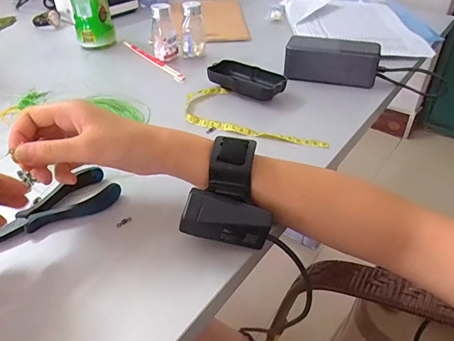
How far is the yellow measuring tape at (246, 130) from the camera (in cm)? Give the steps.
Opposite edges: (185, 116), (329, 144)
Actual span ≈ 18.5 cm
Apparent span = √((329 - 185)² + (144 - 116)²) = 147 px
Focal length ≈ 380 px
Depth = focal length · actual span / apparent span = 380 · 18.5 / 147 = 47.8 cm
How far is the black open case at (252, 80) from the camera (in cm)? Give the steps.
Opposite edges: (207, 67), (283, 91)
Actual span ≈ 11.0 cm
Apparent span = √((283 - 207)² + (91 - 67)²) = 80 px
Depth = focal length · actual span / apparent span = 380 · 11.0 / 80 = 52.2 cm
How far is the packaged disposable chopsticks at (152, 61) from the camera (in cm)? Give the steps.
Opposite edges: (123, 42), (184, 80)
Actual span ≈ 11.5 cm
Apparent span = √((184 - 123)² + (80 - 42)²) = 72 px
Depth = focal length · actual span / apparent span = 380 · 11.5 / 72 = 60.7 cm
